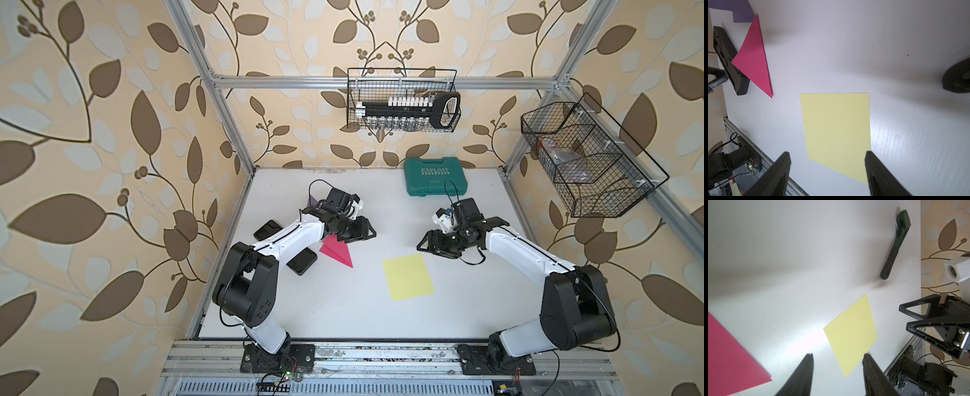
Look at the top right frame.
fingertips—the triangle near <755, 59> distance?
294 millimeters

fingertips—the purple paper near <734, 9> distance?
408 millimeters

